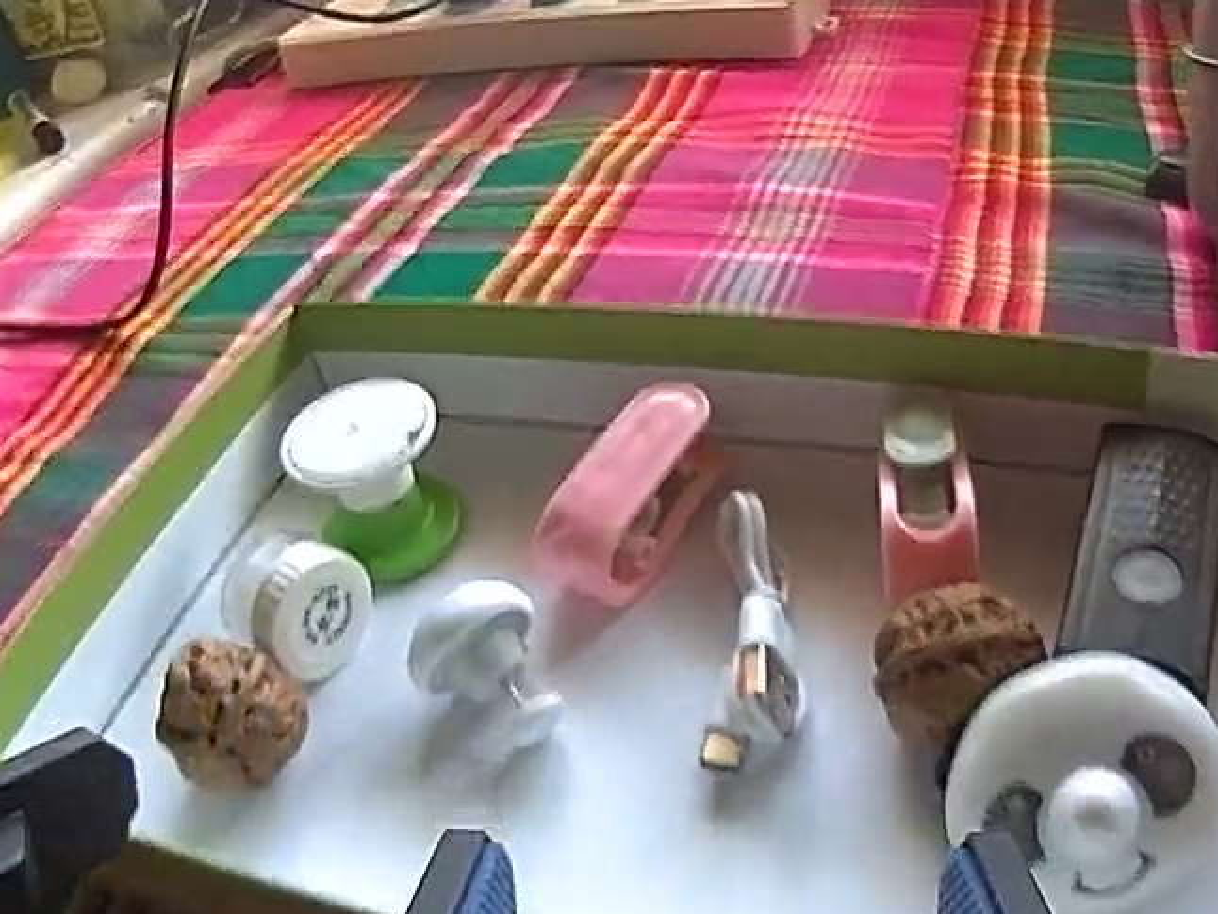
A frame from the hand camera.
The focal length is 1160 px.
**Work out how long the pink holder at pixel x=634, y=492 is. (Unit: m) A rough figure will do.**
0.05

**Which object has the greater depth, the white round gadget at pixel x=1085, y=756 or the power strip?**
power strip

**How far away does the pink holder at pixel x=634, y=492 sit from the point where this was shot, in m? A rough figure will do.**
0.22

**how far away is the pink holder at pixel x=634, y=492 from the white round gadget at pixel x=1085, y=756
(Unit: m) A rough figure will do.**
0.10

